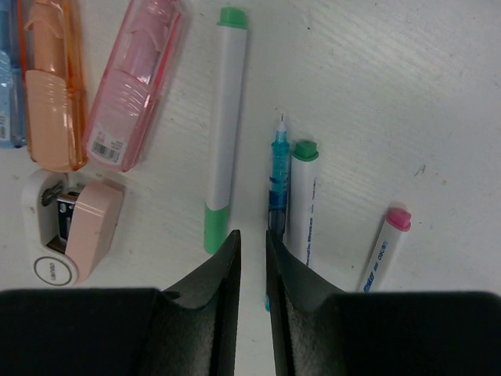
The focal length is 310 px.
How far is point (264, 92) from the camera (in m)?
0.143
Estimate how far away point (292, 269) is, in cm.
9.8
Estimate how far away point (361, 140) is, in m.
0.150
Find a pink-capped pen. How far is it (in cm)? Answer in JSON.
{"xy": [385, 243], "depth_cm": 16.7}
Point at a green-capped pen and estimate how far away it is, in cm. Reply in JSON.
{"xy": [304, 196], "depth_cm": 16.0}
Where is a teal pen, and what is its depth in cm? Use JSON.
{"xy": [279, 172], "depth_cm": 15.3}
